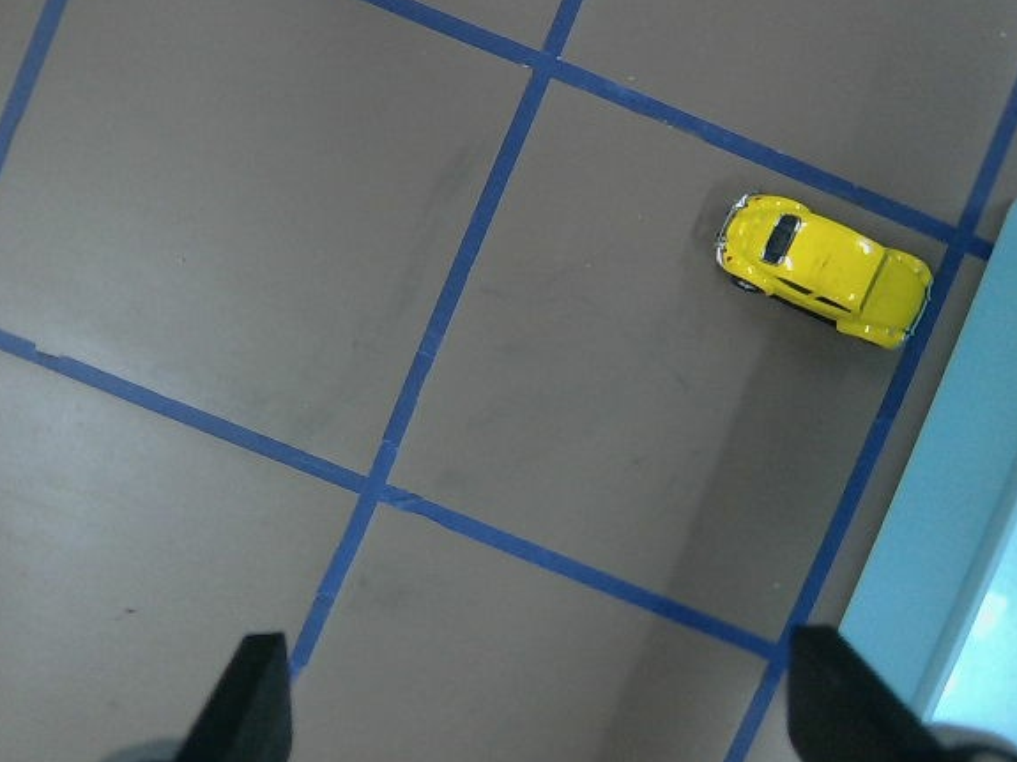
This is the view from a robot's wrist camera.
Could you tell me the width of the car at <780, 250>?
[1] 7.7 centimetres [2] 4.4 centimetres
[2] 4.4 centimetres
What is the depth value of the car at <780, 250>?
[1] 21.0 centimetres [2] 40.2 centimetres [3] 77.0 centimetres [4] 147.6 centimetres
[2] 40.2 centimetres
